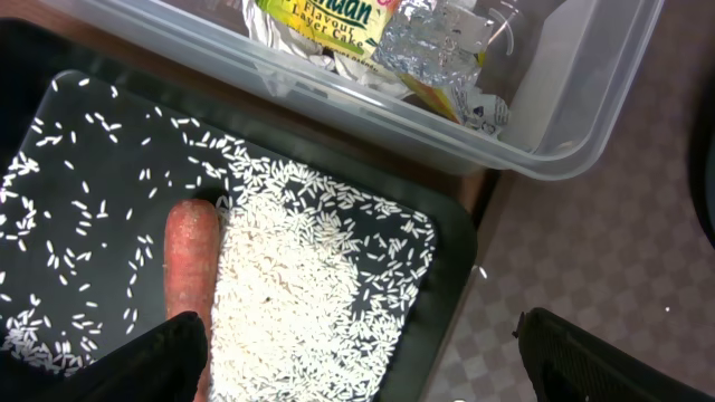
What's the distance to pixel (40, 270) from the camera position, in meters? Approximately 0.207 meters.
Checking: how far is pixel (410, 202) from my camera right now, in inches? Somewhere near 8.5 inches.
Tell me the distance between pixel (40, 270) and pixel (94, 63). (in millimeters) It comes to 125 millimeters.
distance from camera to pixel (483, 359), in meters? It's about 0.213 meters away.
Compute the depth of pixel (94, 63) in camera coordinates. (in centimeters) About 21.1 centimeters.
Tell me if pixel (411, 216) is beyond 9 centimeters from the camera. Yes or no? yes
